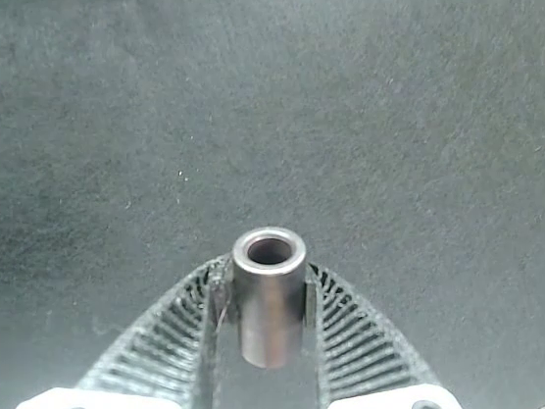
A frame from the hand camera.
Between pixel (x=135, y=233) and pixel (x=441, y=133), the one that lies farther from the camera is pixel (x=441, y=133).
Between pixel (x=422, y=13) and pixel (x=18, y=221), the one that lies farther from the camera is pixel (x=422, y=13).
Between pixel (x=112, y=46) and pixel (x=542, y=69), the one that lies farther from the camera is pixel (x=542, y=69).
Seen from the camera, pixel (x=471, y=186) lies at a depth of 11.4 in.
As the crow flies, pixel (x=471, y=186) to pixel (x=112, y=46) is 9.1 in.
The 3D distance between pixel (x=422, y=13) and pixel (x=441, y=133) comes to 3.4 in.
